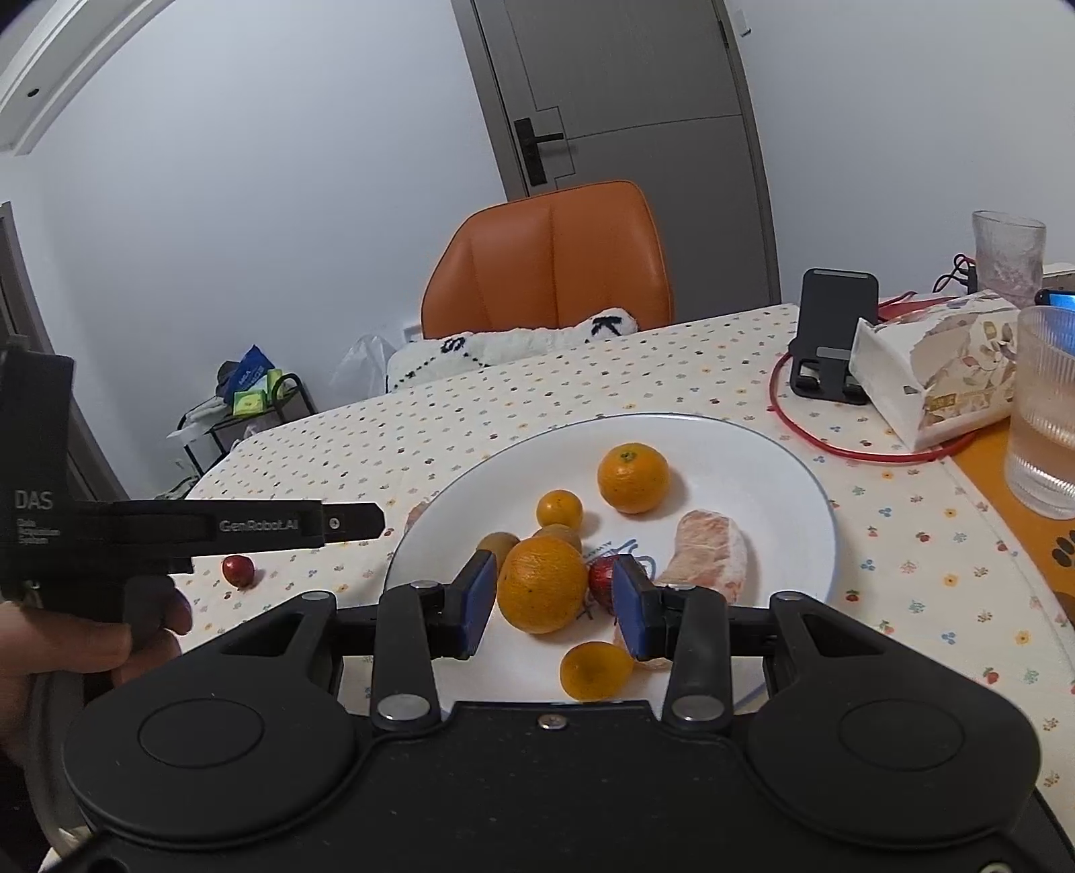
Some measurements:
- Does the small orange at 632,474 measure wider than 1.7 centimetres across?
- yes
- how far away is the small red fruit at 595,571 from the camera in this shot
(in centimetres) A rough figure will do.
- Close to 21 centimetres.
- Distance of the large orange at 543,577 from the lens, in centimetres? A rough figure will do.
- I'd say 20 centimetres.
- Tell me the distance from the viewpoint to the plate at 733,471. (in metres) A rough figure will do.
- About 0.25 metres from the camera.
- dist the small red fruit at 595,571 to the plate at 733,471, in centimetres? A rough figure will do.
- Estimated: 10 centimetres.
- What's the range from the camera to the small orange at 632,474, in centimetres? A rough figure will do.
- Around 26 centimetres.
